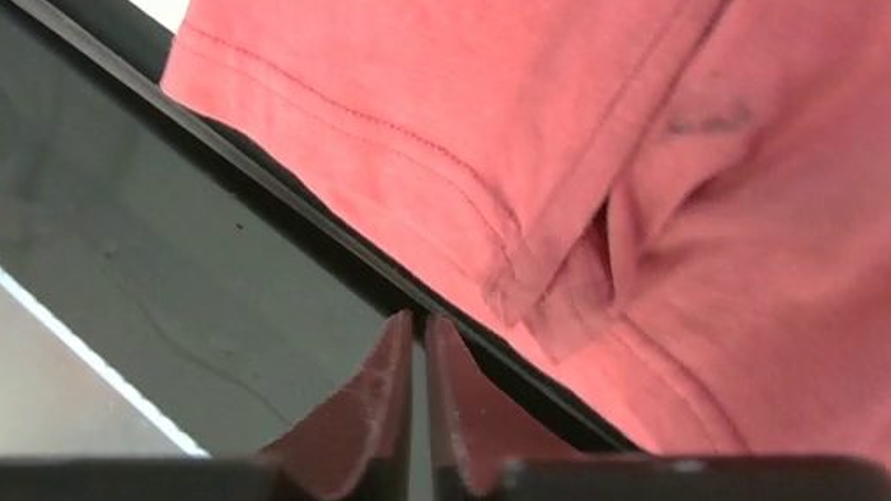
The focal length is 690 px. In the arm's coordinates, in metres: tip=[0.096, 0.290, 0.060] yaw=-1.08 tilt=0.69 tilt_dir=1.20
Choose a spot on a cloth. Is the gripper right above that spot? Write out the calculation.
Cloth: at (644, 78)
Going straight down, the gripper lands at: (479, 279)
Offset right in the image ≈ 0.036 m
Offset up in the image ≈ 0.052 m
Image right, in the arm's axes = (cos(yaw), sin(yaw)) = (cos(-1.08), sin(-1.08)) = (0.471, -0.882)
Image up, in the arm's axes = (-sin(yaw), cos(yaw)) = (0.882, 0.471)
Move = offset right × image right + offset up × image up = 0.036 × (0.471, -0.882) + 0.052 × (0.882, 0.471) = (0.063, -0.007) m
Target = tip + move = (0.096, 0.290) + (0.063, -0.007) = (0.159, 0.283) m
Length of the move = √(0.063² + (-0.007)²) = 0.063 m
Lined up (within 0.02 m)? 0.063 ≥ 0.02, so no
